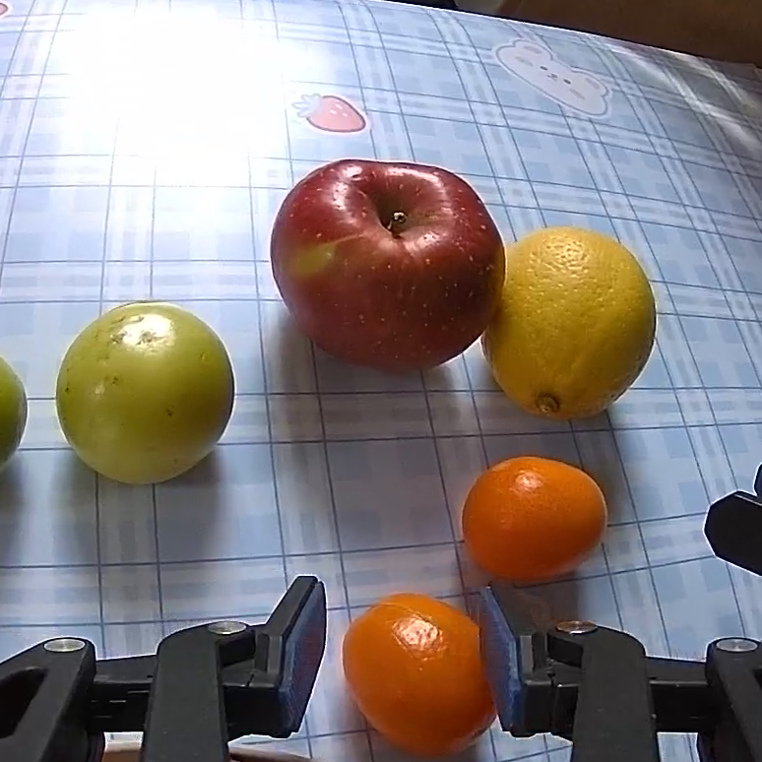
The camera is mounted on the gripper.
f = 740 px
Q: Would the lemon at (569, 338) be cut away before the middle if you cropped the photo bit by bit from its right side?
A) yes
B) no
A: A)
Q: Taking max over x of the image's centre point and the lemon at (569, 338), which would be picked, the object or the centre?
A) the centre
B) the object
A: B)
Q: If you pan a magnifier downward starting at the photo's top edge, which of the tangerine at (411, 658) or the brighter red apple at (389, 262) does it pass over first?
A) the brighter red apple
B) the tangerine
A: A)
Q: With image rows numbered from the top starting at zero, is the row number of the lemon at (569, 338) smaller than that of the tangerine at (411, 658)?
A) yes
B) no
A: A)
